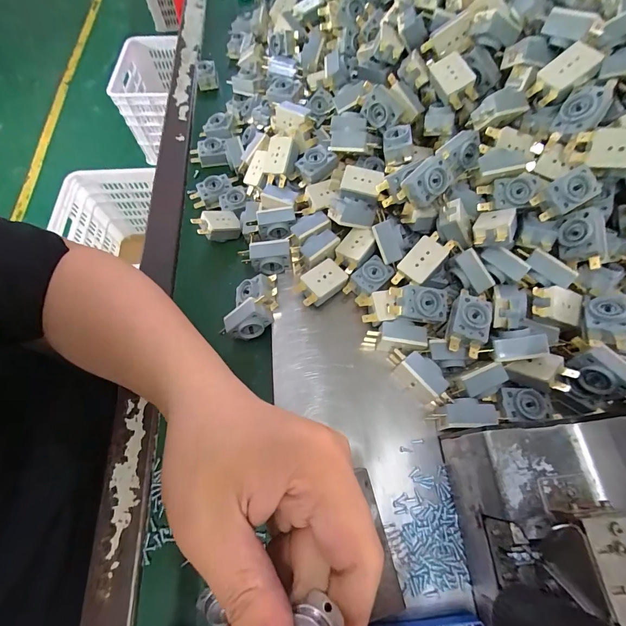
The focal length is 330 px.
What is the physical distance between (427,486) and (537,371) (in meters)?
0.120

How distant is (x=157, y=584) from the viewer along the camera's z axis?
241mm

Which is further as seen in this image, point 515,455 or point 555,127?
point 555,127

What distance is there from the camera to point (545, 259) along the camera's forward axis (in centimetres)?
27.2

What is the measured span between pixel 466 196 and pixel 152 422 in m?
0.336

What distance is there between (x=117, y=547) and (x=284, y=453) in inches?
8.42

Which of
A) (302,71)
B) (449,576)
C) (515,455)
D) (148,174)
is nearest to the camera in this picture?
(515,455)

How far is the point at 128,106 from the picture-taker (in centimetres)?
133.3

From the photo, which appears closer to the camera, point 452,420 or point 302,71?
point 452,420

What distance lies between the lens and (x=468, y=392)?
0.827 ft

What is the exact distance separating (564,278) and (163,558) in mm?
379

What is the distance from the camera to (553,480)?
17.9cm

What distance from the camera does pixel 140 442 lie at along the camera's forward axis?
279 mm

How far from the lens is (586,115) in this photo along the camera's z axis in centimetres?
26.4

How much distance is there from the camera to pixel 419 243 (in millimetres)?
287

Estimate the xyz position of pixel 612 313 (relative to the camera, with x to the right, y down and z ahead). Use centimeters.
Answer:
(22.4, 0.1, 25.0)

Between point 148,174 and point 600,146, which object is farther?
point 148,174

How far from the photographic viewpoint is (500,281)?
0.281m

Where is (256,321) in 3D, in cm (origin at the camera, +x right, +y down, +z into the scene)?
(-4.9, 0.8, 28.9)

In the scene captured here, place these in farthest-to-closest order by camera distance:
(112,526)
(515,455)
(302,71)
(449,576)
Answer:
(302,71) > (112,526) > (449,576) > (515,455)

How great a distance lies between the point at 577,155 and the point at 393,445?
28.0 cm

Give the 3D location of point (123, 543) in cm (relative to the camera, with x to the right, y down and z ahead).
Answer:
(-14.2, 17.3, 25.0)

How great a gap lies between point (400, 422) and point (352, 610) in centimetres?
16.4
